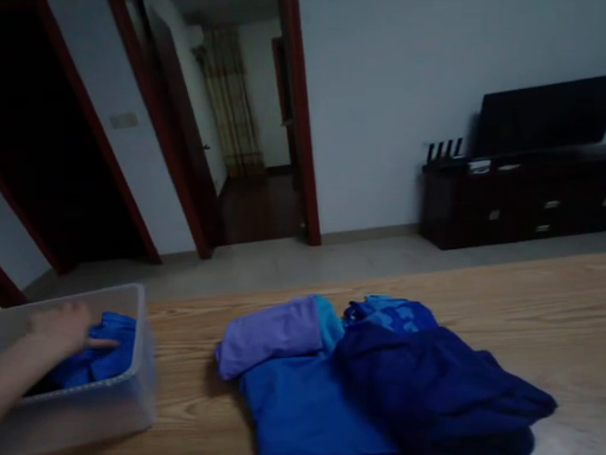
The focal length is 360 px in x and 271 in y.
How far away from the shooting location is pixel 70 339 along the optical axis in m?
0.380

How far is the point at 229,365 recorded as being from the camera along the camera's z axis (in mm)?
444

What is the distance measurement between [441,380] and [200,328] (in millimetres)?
432

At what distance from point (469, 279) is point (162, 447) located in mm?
690

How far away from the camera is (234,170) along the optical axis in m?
6.065

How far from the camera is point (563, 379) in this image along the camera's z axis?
1.487ft

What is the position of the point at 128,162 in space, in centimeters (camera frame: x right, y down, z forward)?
(-115.1, -55.8, 247.7)

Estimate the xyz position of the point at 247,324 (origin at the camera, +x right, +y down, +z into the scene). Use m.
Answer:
(-0.081, 0.189, 0.513)

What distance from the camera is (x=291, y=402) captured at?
38.6 centimetres

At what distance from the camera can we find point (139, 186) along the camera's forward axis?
8.410ft

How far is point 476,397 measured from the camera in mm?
341

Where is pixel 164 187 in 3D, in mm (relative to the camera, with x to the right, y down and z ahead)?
(-960, -362, 2591)

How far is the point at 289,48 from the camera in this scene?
2397 mm

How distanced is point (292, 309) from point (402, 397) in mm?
210

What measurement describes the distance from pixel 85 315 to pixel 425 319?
50.0 centimetres

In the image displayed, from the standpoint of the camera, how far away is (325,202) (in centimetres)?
278.1
